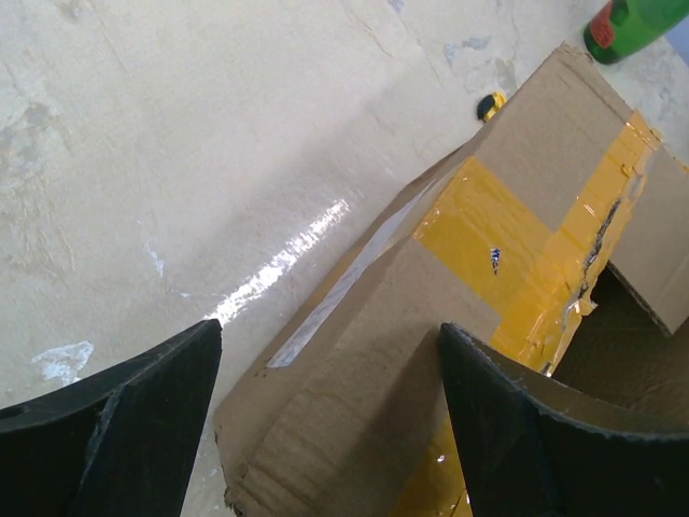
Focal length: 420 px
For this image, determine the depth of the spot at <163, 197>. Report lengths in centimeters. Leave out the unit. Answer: 30.1
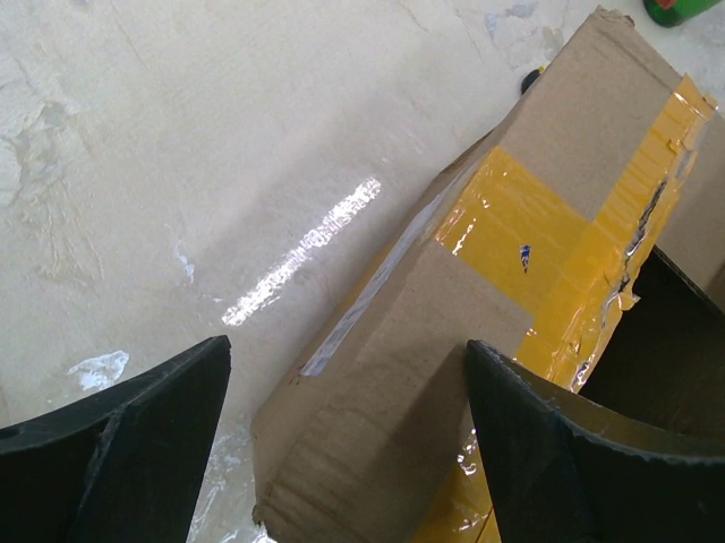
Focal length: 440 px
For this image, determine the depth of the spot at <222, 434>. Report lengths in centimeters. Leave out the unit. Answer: 28.7
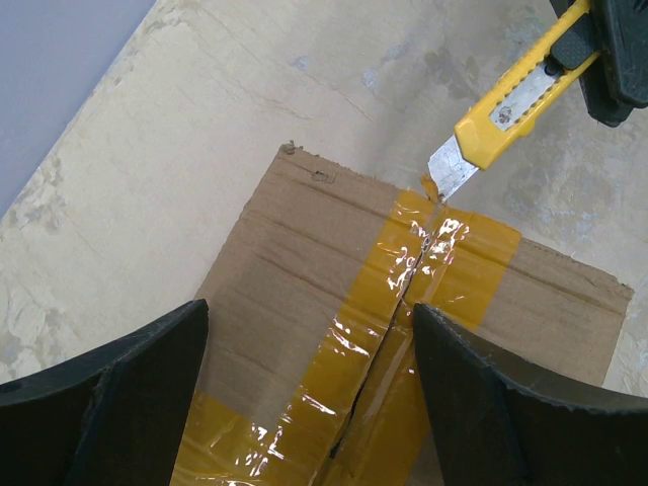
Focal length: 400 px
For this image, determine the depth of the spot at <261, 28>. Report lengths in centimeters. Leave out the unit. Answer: 39.9
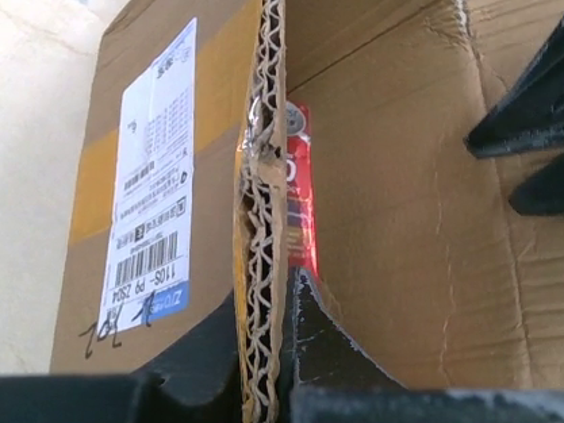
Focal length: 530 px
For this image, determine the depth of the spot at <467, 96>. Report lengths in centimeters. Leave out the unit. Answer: 29.6
